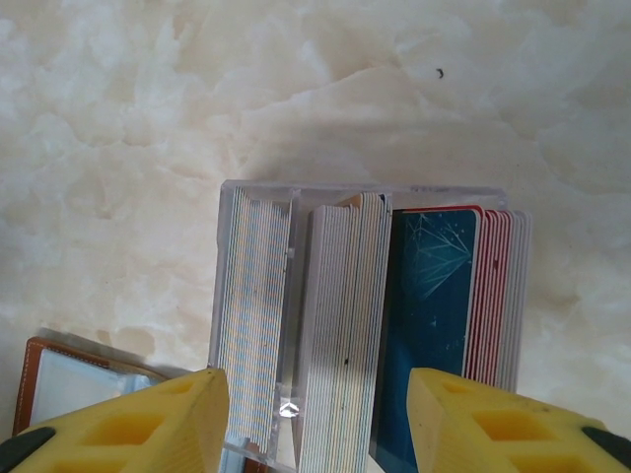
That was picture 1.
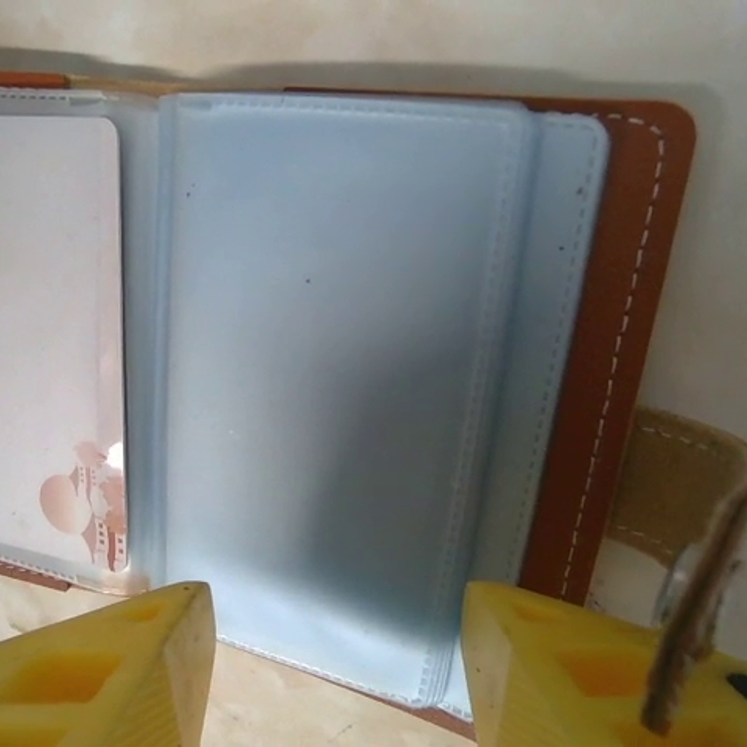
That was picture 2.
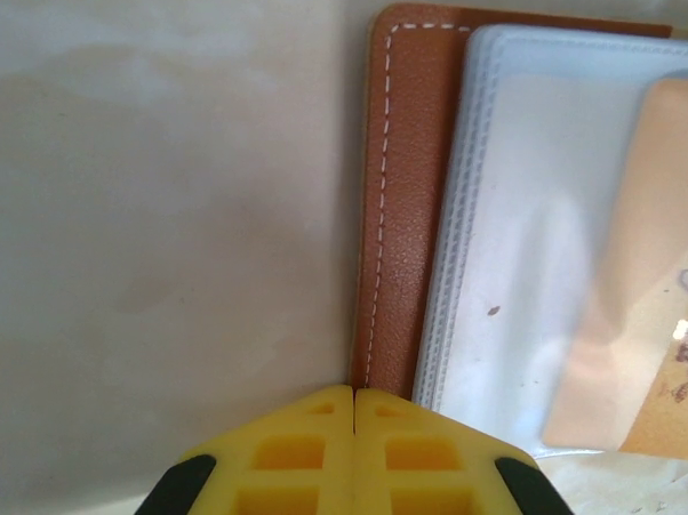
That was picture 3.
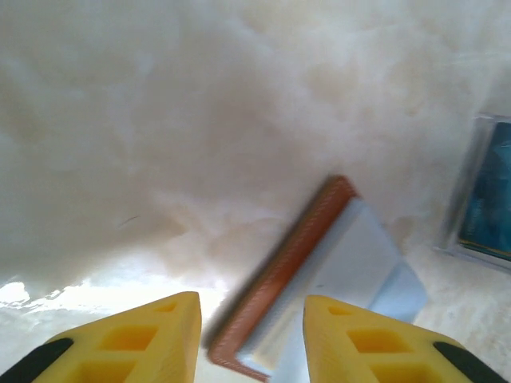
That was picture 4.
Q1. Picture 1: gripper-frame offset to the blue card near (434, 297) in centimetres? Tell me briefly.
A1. Estimate: 3.3 cm right, 1.0 cm up and 2.3 cm forward.

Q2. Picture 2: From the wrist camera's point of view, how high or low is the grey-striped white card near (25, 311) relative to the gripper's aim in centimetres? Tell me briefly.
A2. 3.4 cm up relative to the gripper axis.

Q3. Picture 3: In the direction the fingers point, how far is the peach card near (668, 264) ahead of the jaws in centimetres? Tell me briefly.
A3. Close to 1.7 cm.

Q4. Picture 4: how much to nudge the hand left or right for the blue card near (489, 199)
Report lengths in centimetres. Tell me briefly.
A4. 16.8 cm right, roughly.

